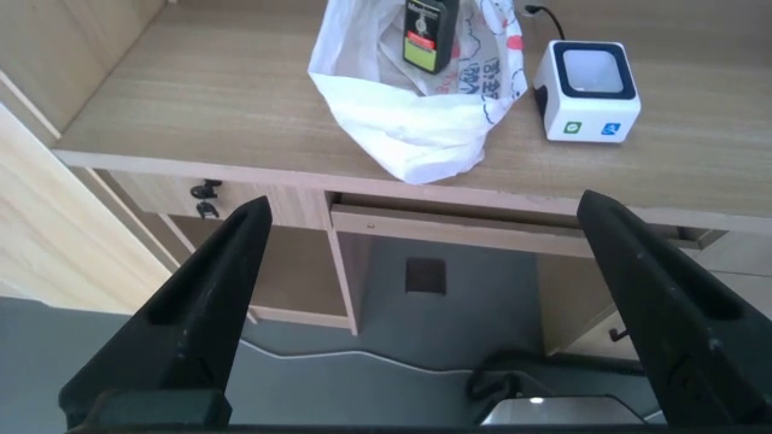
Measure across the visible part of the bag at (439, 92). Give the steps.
Physical span ≈ 22.5 cm
Endpoints: (319, 92), (525, 92)
Apparent span = 525 - 319 = 206 px
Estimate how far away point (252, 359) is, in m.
1.003
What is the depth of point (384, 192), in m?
0.451
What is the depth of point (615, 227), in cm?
10.8
